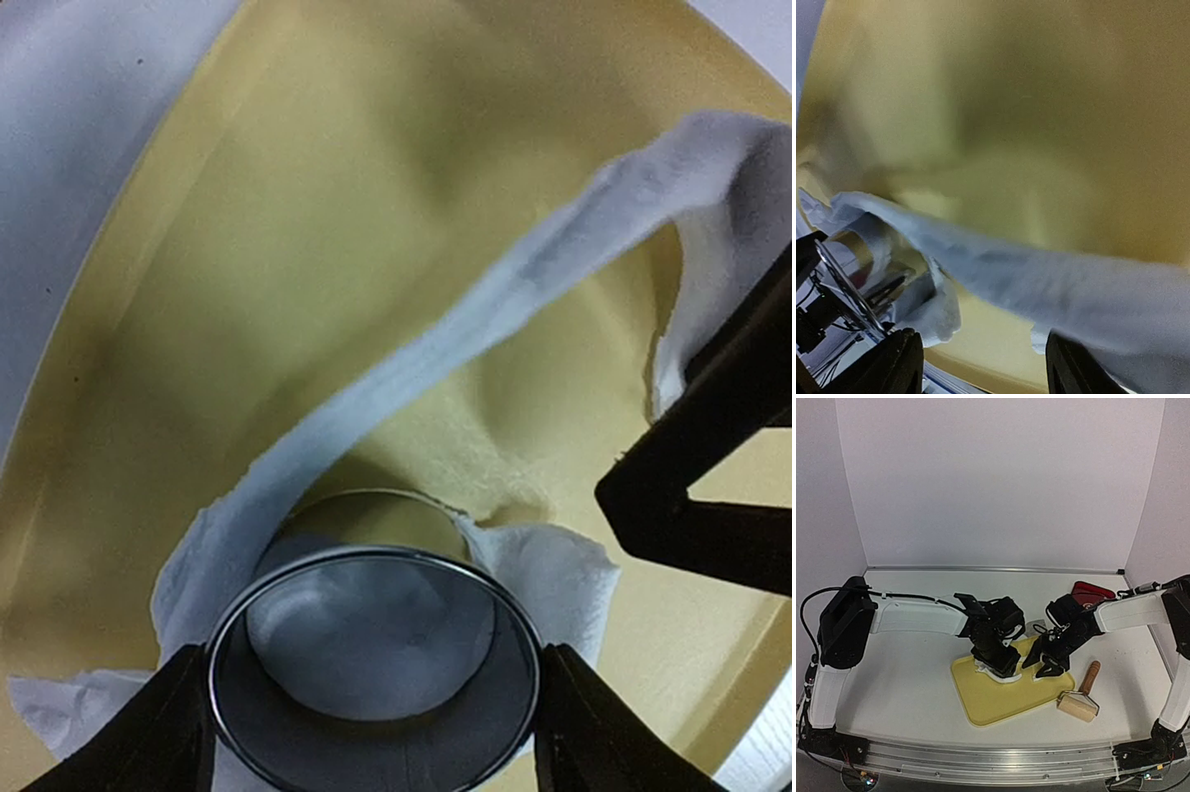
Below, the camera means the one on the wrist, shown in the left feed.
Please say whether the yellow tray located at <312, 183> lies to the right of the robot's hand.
no
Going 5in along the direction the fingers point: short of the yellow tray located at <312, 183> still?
no
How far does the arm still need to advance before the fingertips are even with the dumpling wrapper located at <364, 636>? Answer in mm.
14
